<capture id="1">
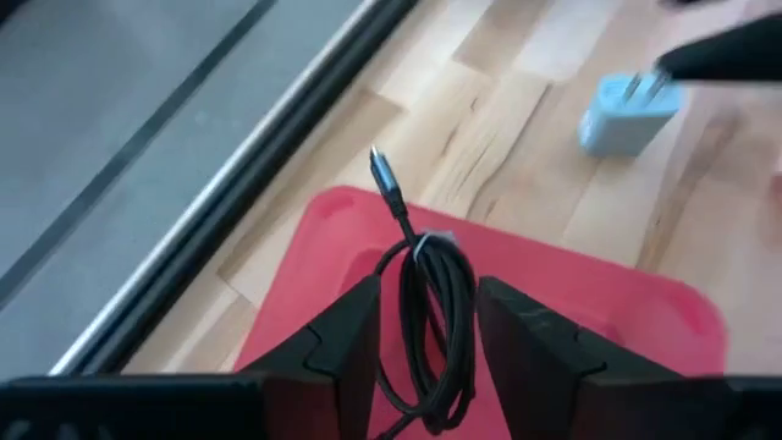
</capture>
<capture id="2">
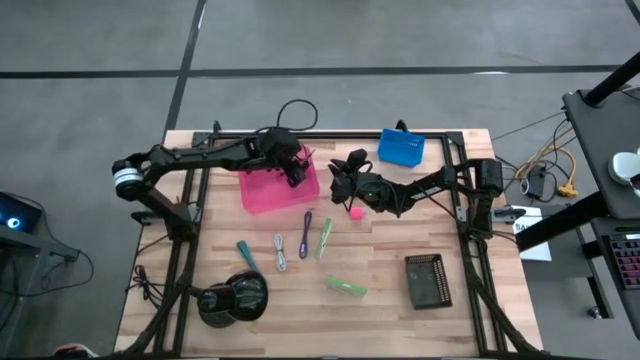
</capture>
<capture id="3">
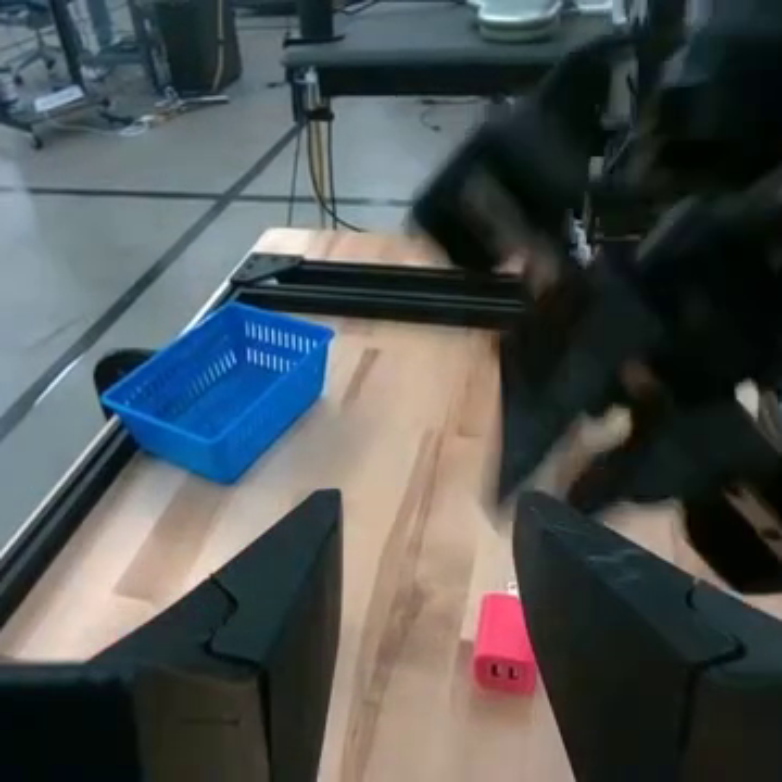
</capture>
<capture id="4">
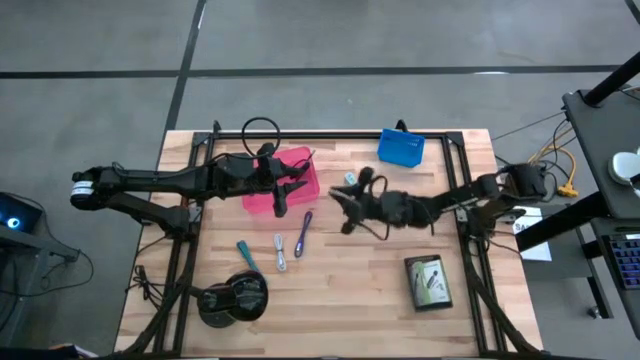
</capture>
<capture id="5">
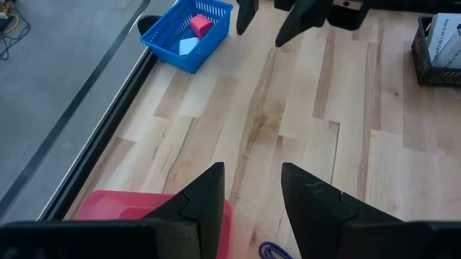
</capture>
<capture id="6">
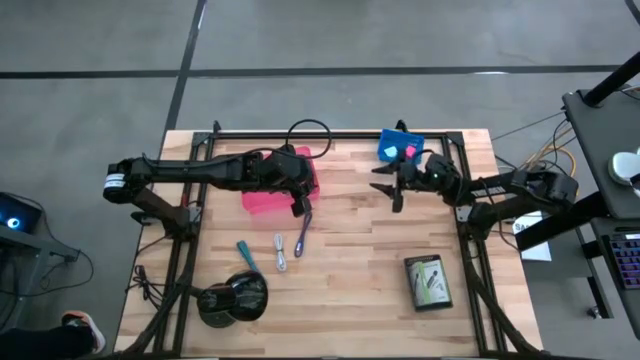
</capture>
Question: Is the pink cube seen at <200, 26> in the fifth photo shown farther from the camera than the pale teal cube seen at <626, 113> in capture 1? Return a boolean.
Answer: True

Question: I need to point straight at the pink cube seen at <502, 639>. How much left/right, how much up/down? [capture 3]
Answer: 5.9 centimeters right / 18.3 centimeters down.

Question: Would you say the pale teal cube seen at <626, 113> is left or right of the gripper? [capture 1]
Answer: Right.

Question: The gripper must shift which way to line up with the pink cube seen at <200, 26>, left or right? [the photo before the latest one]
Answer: Left.

